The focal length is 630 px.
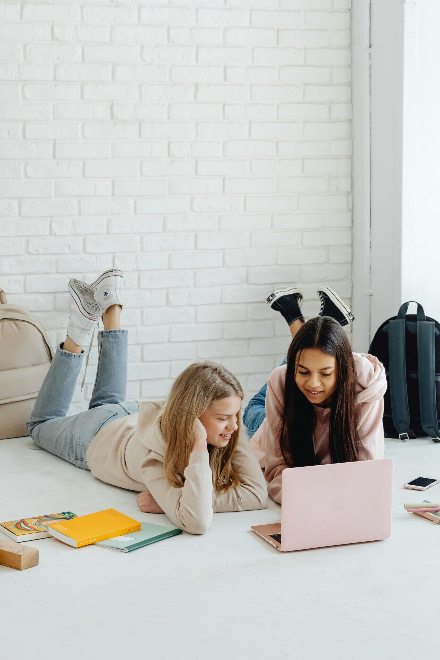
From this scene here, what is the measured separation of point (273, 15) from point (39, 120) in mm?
1216

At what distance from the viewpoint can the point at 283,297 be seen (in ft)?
9.73

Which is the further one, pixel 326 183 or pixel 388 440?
pixel 326 183

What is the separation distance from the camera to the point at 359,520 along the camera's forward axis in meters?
1.60

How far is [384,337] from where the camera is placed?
2781 millimetres

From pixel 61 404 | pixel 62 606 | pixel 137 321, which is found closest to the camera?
pixel 62 606

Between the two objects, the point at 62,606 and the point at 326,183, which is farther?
the point at 326,183

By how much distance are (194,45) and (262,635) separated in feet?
8.50

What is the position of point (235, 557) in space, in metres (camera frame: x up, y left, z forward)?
(-0.56, -0.04, 1.56)

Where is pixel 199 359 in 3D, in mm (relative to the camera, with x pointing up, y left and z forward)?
(-147, 99, 3100)

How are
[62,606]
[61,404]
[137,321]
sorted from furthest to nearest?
[137,321]
[61,404]
[62,606]

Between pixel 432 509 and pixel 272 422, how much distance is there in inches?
20.9

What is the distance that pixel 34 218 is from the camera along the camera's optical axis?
2885 millimetres

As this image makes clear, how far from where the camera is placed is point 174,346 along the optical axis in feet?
10.0

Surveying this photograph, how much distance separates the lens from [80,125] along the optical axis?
113 inches

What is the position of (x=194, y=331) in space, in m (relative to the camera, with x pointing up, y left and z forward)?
(-0.01, 0.12, 3.08)

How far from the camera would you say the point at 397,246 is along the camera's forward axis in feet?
9.65

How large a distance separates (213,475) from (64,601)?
0.60m

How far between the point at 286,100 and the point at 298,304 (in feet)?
3.26

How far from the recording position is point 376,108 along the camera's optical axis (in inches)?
119

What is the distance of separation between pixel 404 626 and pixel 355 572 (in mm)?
236

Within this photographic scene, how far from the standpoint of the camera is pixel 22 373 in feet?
8.83
